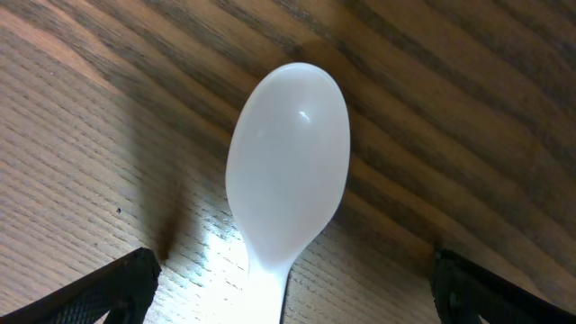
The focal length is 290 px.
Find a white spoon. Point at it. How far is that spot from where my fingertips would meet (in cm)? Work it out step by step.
Where the fingertips would meet: pixel (287, 266), depth ≈ 9.5 cm
White spoon: pixel (289, 156), depth ≈ 8.3 cm
Ahead = object depth − fingertip depth = 8.3 − 9.5 = -1.2 cm
Right of the fingertips ≈ 0.1 cm
Down from the fingertips ≈ -3.6 cm
Total distance = √(ahead² + right² + down²) = √((-1.2)² + 0.1² + (-3.6)²) = 3.8 cm
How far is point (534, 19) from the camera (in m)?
0.07
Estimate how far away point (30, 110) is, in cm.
8.6
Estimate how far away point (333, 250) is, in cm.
9.6
